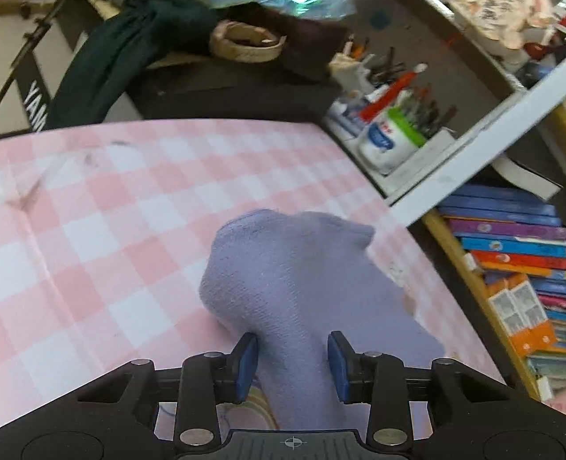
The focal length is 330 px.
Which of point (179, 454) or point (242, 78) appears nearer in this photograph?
point (179, 454)

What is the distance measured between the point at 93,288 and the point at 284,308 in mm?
94

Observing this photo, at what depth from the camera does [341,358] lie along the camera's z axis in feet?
0.336

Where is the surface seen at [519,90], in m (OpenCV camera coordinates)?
(0.365, -0.230, 0.387)

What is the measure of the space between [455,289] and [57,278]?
22.43 inches

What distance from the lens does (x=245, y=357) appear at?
0.347 feet

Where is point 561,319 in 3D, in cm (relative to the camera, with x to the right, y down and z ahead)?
(52.3, 15.3, 43.8)

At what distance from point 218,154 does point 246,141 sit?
0.054 meters

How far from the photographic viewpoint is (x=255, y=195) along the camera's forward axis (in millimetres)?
277

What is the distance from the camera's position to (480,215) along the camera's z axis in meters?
0.498

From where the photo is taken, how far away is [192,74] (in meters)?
0.305

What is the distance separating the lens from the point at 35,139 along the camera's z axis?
161 mm

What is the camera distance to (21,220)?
5.14 inches

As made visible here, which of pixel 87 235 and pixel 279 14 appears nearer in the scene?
pixel 87 235

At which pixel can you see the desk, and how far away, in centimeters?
[73,229], 15.0 centimeters

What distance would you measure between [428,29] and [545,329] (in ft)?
2.225

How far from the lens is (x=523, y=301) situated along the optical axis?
43.5cm

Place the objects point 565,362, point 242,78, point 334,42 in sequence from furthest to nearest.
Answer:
point 565,362
point 334,42
point 242,78
